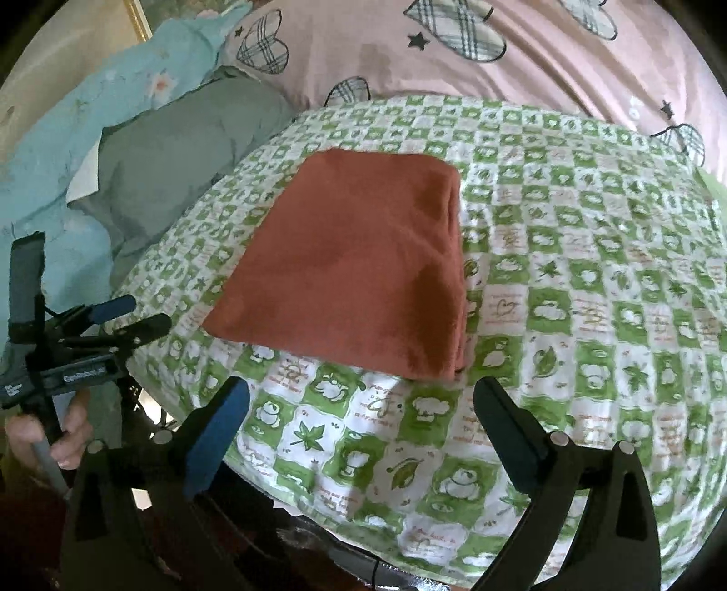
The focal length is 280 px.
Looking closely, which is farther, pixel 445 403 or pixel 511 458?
pixel 445 403

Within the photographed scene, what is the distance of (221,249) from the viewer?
0.368m

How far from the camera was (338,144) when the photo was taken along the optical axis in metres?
0.457

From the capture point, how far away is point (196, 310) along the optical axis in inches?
11.86

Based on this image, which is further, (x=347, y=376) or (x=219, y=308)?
(x=219, y=308)

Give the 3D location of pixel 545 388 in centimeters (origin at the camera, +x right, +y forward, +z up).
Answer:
(12.4, 15.1, -5.9)

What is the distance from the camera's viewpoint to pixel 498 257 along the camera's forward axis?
0.247 meters

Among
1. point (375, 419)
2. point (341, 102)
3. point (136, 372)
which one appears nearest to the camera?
point (375, 419)

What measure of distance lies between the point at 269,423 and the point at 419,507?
0.436 ft

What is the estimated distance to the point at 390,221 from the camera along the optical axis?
0.254 meters

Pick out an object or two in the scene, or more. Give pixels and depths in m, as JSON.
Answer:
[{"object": "checked cover", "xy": [590, 282], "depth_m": 0.186}]

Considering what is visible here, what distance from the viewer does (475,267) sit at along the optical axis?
25.0 cm

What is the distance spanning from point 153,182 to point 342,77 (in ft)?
1.559

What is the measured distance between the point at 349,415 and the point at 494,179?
346mm

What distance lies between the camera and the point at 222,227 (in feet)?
1.339

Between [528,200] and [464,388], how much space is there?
253 mm

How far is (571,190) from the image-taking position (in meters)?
0.269

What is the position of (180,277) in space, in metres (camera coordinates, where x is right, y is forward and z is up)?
(-0.273, 0.360, 0.035)
